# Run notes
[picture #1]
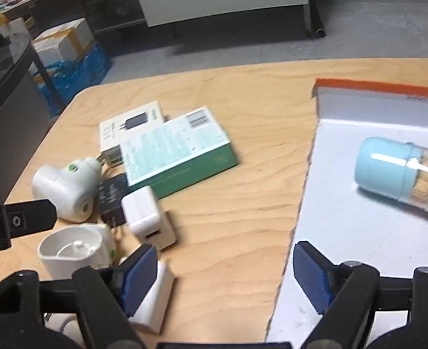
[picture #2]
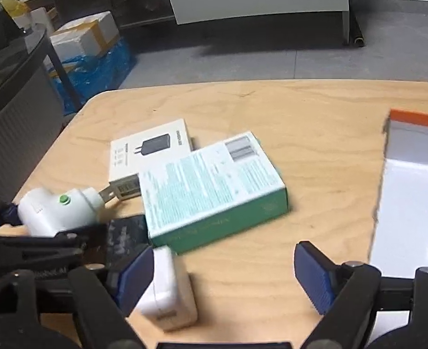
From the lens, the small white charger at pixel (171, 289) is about 18.3 cm away.
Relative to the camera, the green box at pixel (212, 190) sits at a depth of 24.2 cm.
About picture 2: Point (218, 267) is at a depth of 23.4 cm.
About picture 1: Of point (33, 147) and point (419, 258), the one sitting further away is point (33, 147).
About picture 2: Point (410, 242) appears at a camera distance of 20.5 cm.
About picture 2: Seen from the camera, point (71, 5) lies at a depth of 129.0 cm.
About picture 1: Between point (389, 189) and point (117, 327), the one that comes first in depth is point (117, 327).
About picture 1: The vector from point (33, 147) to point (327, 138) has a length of 64.4 cm.
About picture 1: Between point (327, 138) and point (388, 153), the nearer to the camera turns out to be point (388, 153).
